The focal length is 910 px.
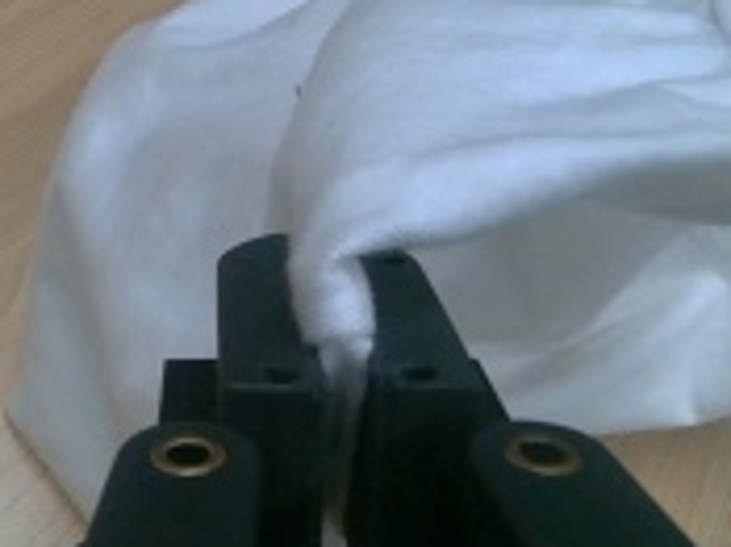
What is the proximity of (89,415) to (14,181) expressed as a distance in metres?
0.099

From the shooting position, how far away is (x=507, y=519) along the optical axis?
0.213 ft

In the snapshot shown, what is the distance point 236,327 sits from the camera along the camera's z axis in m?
0.086

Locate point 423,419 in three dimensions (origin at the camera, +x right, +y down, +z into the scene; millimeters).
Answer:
(4, 12, 76)

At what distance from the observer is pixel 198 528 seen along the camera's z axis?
62 mm

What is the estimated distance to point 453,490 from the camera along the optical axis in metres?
0.075

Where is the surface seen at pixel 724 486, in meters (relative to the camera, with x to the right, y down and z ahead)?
(0.104, 0.063, 0.289)

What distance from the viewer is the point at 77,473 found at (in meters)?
0.207

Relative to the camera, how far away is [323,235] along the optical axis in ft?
0.319

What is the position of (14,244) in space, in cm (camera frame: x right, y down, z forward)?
(-10.2, -0.8, 25.2)

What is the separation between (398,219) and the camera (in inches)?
3.91

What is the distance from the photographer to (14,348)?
0.765 ft

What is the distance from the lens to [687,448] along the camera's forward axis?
293mm

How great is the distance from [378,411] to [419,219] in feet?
0.097

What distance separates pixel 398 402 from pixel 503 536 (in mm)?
14

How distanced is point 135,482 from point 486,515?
1.01 inches
